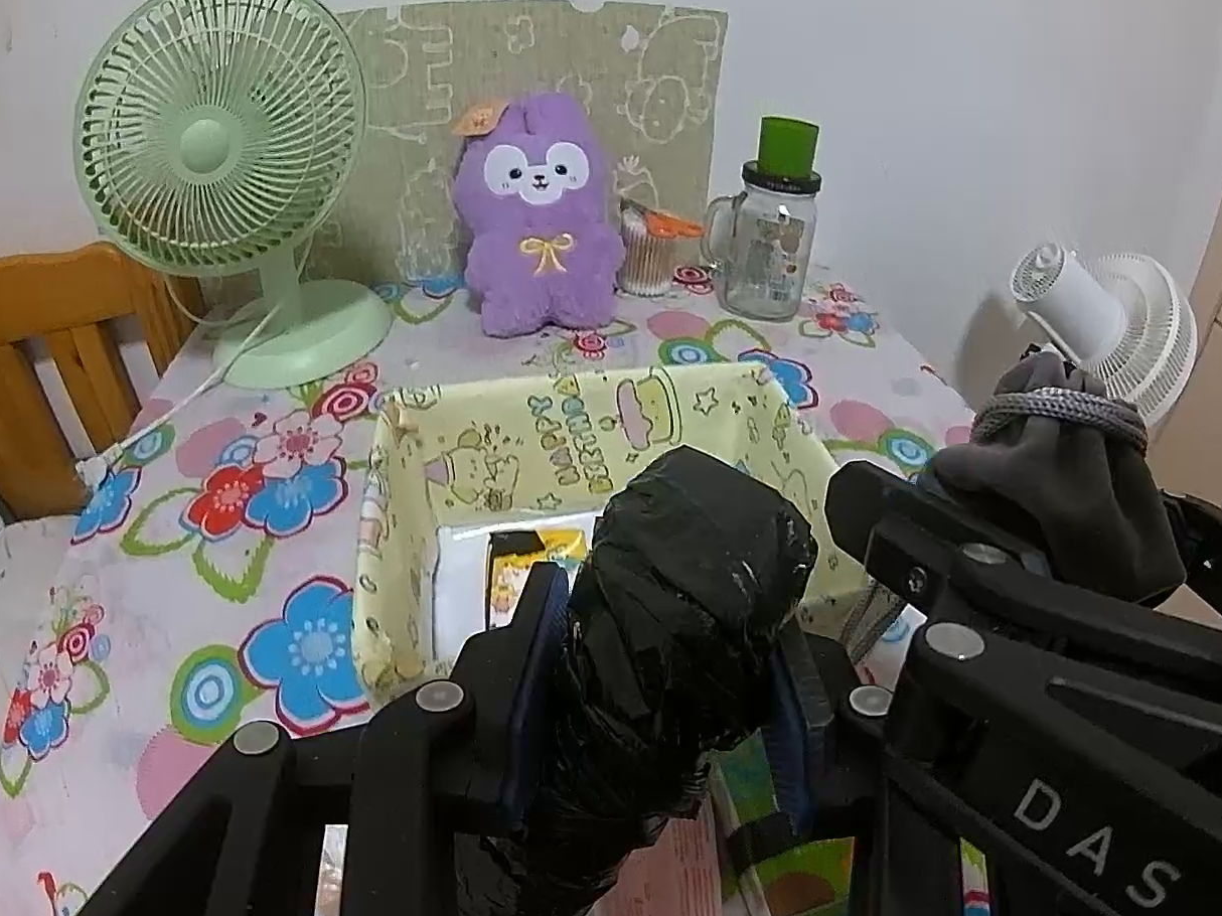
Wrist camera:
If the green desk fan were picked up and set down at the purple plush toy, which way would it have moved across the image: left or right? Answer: right
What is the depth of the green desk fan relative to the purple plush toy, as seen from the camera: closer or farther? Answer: closer
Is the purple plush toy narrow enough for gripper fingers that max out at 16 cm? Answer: yep
